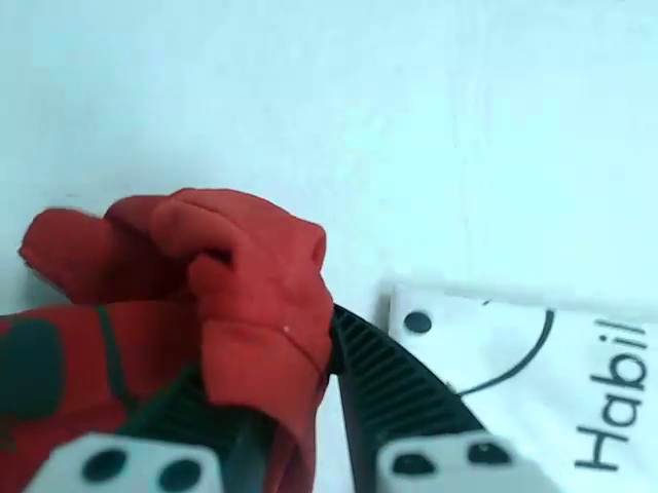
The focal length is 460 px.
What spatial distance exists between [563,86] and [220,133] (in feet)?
0.539

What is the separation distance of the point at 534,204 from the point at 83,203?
0.204 meters

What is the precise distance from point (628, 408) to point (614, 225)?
0.080 meters

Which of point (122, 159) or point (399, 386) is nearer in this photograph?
point (399, 386)

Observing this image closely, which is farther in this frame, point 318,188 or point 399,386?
point 318,188

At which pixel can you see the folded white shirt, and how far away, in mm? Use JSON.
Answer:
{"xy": [535, 380], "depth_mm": 181}

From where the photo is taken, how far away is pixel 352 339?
11.7cm

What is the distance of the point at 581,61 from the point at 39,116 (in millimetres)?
259

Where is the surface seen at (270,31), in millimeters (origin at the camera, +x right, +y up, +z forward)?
(-33, 105, 226)

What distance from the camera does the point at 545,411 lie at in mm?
179

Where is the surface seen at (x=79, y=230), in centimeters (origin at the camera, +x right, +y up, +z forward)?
(-9.3, 0.6, 16.8)

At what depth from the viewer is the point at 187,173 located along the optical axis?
213 mm

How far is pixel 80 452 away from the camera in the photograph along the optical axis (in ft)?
0.243

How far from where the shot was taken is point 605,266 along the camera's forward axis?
0.207 metres

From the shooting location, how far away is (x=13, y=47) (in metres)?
0.223

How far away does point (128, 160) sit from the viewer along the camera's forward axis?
214 millimetres

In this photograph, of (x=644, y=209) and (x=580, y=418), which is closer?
(x=580, y=418)

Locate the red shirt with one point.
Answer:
(206,278)

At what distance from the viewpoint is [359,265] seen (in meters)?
0.207
